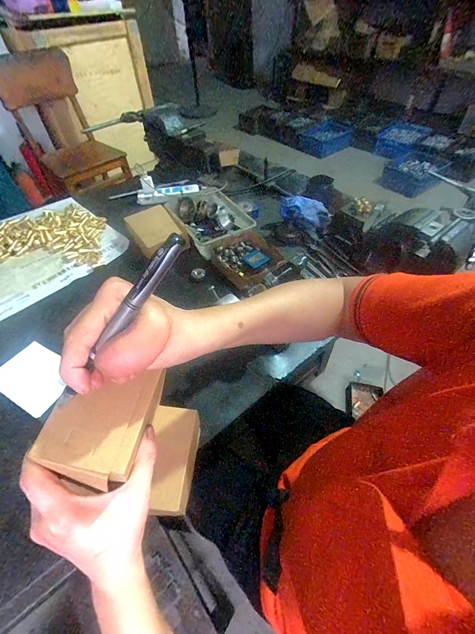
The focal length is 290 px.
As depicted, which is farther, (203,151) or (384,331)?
(203,151)

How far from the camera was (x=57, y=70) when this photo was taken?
1570 mm

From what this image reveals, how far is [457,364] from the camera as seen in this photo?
0.884ft

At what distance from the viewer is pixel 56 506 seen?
21.5 centimetres

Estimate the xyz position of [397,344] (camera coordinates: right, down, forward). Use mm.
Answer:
(166, 29, 299)

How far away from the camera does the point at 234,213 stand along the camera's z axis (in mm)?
829

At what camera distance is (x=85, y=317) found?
7.52 inches

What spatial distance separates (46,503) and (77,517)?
26 mm

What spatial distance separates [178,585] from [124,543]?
440 millimetres

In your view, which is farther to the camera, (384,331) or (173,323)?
(384,331)

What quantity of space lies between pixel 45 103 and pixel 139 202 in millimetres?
1202

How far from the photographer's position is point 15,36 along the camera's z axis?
160.9 centimetres

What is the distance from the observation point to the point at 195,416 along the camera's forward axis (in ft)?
1.290

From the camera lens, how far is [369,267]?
0.756 meters

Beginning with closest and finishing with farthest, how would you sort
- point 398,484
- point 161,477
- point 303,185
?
point 398,484, point 161,477, point 303,185

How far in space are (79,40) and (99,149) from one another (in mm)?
522

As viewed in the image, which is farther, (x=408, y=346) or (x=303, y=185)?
(x=303, y=185)

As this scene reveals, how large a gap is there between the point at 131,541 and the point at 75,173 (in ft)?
6.698

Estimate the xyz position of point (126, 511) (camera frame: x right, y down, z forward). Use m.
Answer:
(-0.094, 0.165, 0.245)

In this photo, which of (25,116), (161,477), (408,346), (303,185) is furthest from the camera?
(25,116)

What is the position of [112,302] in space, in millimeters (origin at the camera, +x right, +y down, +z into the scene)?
(-84, -10, 194)

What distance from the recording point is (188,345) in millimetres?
226

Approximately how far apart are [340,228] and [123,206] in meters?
0.740
